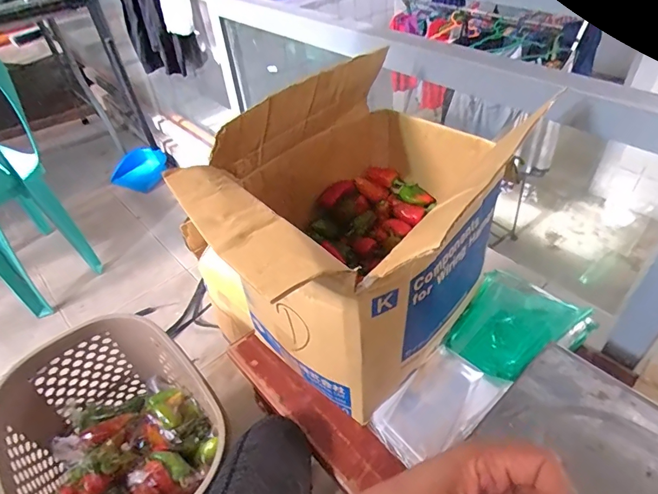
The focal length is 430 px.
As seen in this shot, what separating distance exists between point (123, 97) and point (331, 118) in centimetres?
218.9

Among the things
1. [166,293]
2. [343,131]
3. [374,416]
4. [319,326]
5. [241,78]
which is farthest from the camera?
[166,293]

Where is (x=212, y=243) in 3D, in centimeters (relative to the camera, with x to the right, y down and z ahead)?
(-12.5, -0.4, 46.2)

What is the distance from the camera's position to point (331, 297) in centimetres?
47.6

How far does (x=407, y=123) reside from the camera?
2.448 feet

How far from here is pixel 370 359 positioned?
0.55m

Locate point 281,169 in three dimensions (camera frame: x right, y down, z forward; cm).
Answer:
(-7.7, -12.6, 70.0)

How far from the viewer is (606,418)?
51.8cm

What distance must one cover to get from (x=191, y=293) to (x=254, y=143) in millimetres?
1026

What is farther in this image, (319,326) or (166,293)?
(166,293)

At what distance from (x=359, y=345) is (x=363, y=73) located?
430 mm

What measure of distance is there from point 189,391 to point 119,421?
0.15 m

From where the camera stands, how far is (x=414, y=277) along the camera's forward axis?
1.592ft

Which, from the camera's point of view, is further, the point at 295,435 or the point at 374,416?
the point at 374,416

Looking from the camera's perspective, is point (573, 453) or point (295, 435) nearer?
point (573, 453)

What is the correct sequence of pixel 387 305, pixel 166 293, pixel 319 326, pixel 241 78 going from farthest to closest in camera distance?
pixel 166 293
pixel 241 78
pixel 319 326
pixel 387 305

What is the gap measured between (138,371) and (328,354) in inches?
24.82

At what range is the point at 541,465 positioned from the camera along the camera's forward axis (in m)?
0.24

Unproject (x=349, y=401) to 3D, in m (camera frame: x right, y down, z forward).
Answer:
(0.029, 0.222, 0.622)

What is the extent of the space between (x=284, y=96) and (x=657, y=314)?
0.62 m

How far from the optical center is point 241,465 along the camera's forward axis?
553 millimetres

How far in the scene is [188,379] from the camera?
950 millimetres

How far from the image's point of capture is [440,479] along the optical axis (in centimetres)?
24.9
